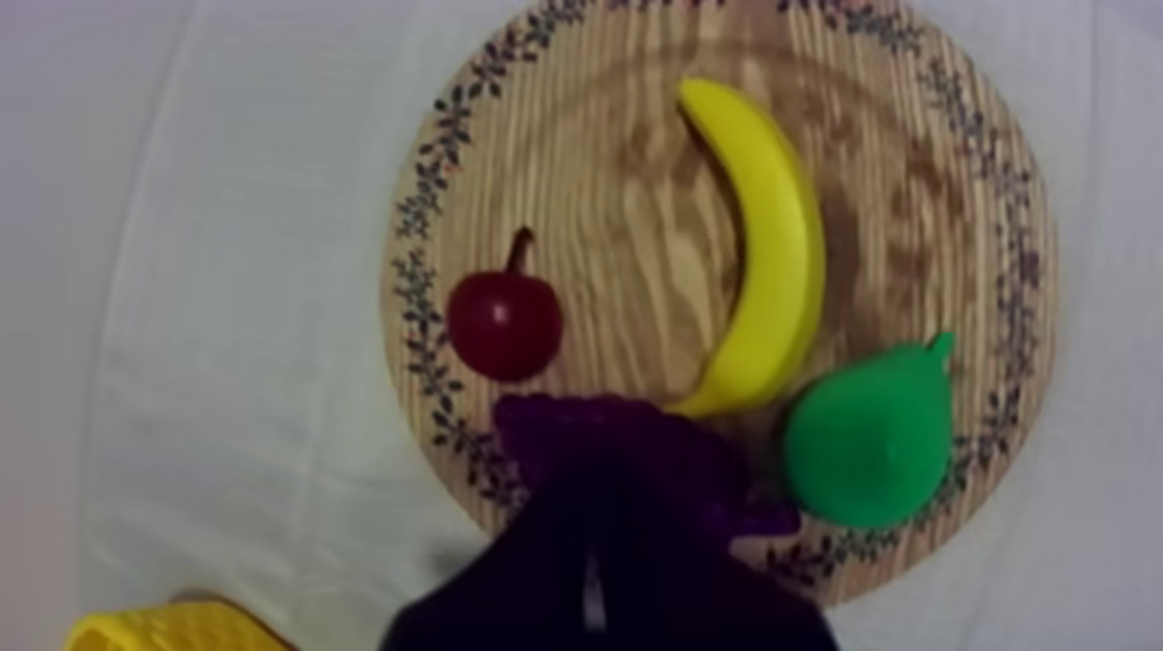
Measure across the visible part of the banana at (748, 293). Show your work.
Real span ≈ 13.5 cm
Edge pixels: (744, 409), (755, 106)
Span in the image = sqrt((755 - 744)^2 + (409 - 106)^2) = 303 px
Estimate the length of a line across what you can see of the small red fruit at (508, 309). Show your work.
Real span ≈ 5.1 cm
Edge pixels: (477, 273), (551, 359)
Span in the image = sqrt((551 - 477)^2 + (359 - 273)^2) = 113 px
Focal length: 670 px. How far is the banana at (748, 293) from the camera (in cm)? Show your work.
Depth = focal length * real span / span in the image = 670 * 13.5 / 303 = 29.9 cm
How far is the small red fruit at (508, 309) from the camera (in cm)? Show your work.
Depth = focal length * real span / span in the image = 670 * 5.1 / 113 = 30.2 cm
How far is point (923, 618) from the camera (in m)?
0.278
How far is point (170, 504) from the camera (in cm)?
38.1
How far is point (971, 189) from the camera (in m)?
0.272
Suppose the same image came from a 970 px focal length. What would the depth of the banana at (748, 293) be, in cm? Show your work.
Depth = focal length * real span / span in the image = 970 * 13.5 / 303 = 43.2 cm
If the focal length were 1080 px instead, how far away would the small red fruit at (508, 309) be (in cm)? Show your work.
Depth = focal length * real span / span in the image = 1080 * 5.1 / 113 = 48.7 cm
